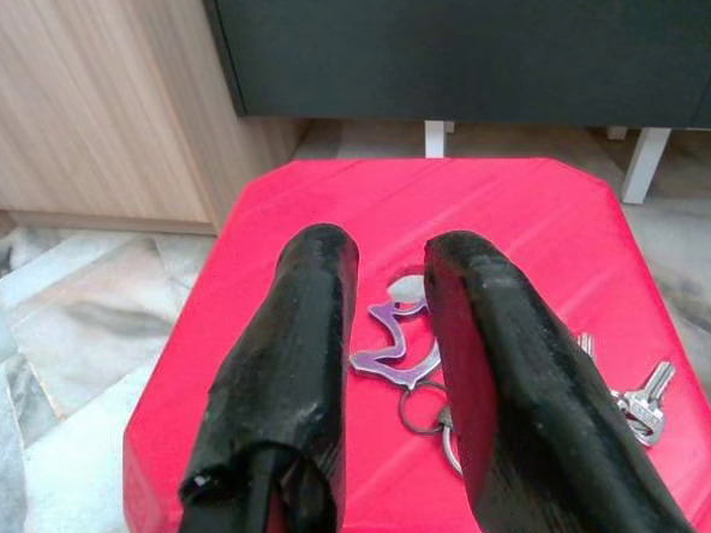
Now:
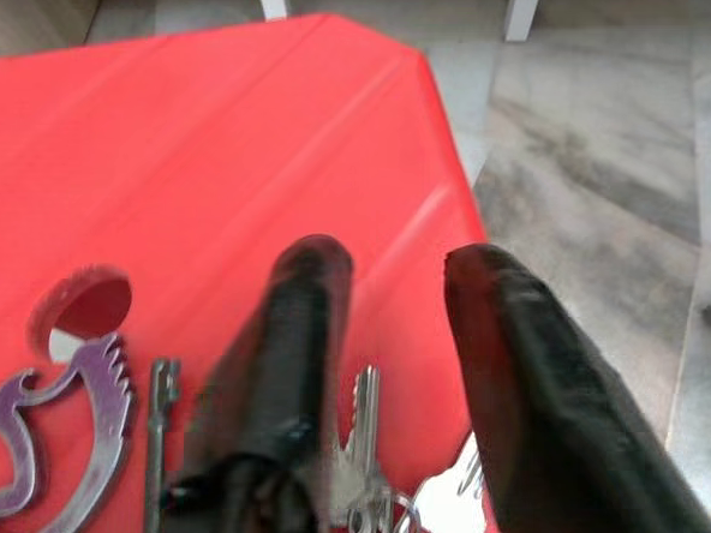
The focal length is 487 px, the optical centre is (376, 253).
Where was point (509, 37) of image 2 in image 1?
[626, 200]
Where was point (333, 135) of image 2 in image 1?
[555, 192]
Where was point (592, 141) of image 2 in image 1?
[707, 290]
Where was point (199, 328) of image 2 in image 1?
hidden
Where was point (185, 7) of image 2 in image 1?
[360, 154]
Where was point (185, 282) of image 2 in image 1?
hidden
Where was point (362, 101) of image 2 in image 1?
[570, 179]
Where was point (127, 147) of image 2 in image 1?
[434, 187]
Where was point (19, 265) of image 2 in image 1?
[384, 231]
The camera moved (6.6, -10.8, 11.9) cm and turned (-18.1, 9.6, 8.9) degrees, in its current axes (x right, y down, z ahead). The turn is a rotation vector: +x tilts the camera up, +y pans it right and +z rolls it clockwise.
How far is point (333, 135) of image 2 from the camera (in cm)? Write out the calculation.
Match in image 1: (555, 192)
Lens distortion: small
With the camera's turn undone = (555, 192) rotated by (18.1, -9.6, -8.9) degrees = (456, 7)
Parallax in y = 7 - 135 = -128 px
Pixels from centre = 7 - 253 = -246 px
Depth = (focal length * move down - pixels from centre * move ahead) / parallax = (487 * (-10.8) - (-246) * 11.9) / (-128) = (-5259.6 - (-2927.4)) / (-128) = -2332.2 / (-128) = 18.2 cm
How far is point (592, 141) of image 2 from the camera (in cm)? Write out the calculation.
Match in image 1: (707, 290)
Lens distortion: small
With the camera's turn undone = (707, 290) rotated by (18.1, -9.6, -8.9) degrees = (599, 94)
Parallax in y = 94 - 141 = -47 px
Pixels from centre = 94 - 253 = -159 px
Depth = (focal length * move down - pixels from centre * move ahead) / parallax = (487 * (-10.8) - (-159) * 11.9) / (-47) = (-5259.6 - (-1892.1)) / (-47) = -3367.5 / (-47) = 71.6 cm
